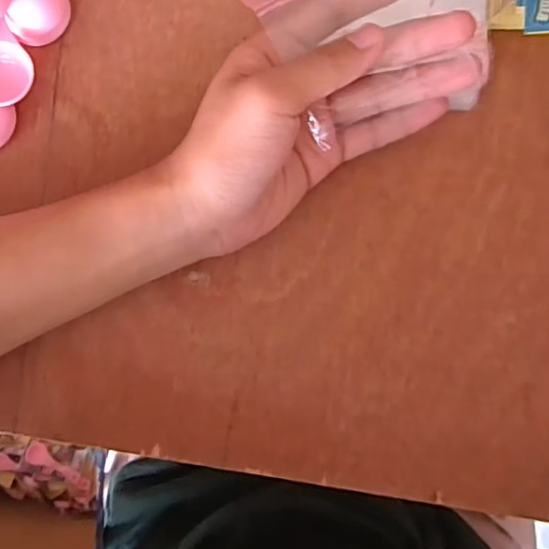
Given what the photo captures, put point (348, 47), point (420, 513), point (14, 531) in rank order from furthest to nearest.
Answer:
point (14, 531)
point (420, 513)
point (348, 47)

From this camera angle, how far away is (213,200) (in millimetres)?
237

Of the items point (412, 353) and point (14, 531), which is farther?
point (14, 531)

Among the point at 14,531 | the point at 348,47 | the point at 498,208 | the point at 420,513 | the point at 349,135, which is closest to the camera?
the point at 348,47

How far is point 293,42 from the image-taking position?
253mm

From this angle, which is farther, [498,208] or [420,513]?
[420,513]

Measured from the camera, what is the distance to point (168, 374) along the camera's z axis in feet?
0.967

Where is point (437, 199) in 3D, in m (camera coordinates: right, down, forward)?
(0.078, -0.040, 0.304)

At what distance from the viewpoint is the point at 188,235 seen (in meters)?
0.248

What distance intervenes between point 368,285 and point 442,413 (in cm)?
7.1

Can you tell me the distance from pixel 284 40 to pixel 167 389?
18.1 cm

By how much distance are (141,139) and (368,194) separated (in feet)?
0.402

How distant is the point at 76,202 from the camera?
0.800 ft

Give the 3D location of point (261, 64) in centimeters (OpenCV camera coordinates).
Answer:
(-0.7, -9.2, 24.2)

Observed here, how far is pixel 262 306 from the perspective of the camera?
298 millimetres

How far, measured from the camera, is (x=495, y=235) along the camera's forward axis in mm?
306

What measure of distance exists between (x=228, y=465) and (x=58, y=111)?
21.0cm

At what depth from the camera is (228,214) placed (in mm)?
244

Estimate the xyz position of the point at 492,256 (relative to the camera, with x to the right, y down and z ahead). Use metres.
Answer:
(0.102, -0.011, 0.305)

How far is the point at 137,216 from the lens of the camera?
240mm

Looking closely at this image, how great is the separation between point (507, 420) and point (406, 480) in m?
0.056

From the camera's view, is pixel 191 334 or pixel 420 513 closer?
pixel 191 334

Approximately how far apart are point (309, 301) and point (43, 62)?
0.643 ft
